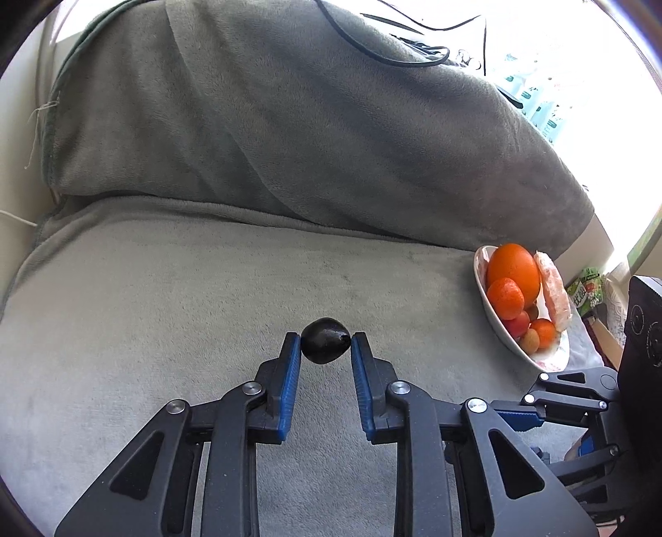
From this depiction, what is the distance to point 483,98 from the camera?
0.464ft

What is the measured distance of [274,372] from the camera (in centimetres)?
8.9

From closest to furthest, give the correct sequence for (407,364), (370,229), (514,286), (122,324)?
(122,324), (407,364), (514,286), (370,229)

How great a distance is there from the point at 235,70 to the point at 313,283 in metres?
0.17

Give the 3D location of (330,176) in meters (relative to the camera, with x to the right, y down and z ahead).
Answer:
(0.003, -0.080, 0.195)

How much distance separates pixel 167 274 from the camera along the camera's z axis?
0.16m

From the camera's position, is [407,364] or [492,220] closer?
[407,364]

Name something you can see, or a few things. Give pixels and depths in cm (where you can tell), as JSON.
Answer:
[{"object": "black cable", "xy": [399, 64]}, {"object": "grey sofa seat", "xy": [186, 289], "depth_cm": 15.5}, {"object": "small black fruit", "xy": [325, 346], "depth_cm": 11.8}]

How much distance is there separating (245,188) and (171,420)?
0.18m

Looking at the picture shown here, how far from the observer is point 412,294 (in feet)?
0.71

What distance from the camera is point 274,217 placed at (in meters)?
0.23

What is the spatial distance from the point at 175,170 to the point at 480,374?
0.31 meters

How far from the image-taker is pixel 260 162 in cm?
17.5

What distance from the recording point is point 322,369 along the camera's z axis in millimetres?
150

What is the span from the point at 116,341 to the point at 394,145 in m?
0.24

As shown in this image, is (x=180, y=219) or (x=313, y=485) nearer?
(x=313, y=485)

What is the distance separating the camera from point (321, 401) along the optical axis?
0.14m

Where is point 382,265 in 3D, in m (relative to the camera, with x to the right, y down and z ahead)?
(0.051, -0.008, 0.231)
